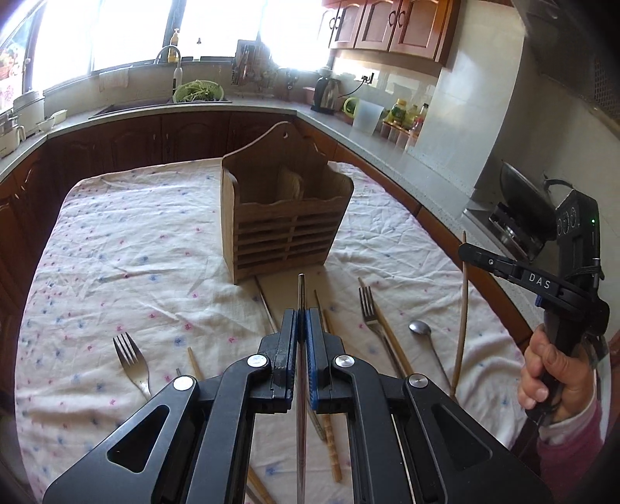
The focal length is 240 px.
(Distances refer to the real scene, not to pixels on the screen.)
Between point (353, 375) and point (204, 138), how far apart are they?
4.268ft

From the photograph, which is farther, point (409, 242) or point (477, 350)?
point (409, 242)

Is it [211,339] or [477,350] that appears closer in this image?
[211,339]

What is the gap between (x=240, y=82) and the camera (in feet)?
3.977

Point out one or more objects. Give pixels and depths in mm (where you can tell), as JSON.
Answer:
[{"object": "white floral tablecloth", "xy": [128, 248], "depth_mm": 295}, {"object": "slatted wooden utensil caddy", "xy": [285, 229], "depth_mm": 277}, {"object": "steel spoon", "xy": [421, 330], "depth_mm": 293}, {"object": "slender grey metal chopstick", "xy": [301, 295]}]

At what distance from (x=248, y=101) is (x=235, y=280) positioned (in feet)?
4.099

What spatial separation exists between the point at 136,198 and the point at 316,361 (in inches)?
18.70

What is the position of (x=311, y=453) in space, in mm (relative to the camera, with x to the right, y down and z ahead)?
(13, 187, 167)

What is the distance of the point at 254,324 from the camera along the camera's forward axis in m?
0.263

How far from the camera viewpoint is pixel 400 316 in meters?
0.315

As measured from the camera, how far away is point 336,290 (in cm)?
32.9

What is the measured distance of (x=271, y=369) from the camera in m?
0.073

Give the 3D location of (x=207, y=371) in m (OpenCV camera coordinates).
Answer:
(-0.092, 0.118, 0.209)

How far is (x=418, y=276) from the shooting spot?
0.389 m

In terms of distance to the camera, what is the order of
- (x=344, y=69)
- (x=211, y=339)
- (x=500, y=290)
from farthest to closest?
(x=344, y=69) → (x=500, y=290) → (x=211, y=339)

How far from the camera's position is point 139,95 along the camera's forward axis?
107.4 cm

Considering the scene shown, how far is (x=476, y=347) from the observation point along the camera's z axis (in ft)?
0.939

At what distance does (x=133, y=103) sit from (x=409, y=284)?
5.736 feet
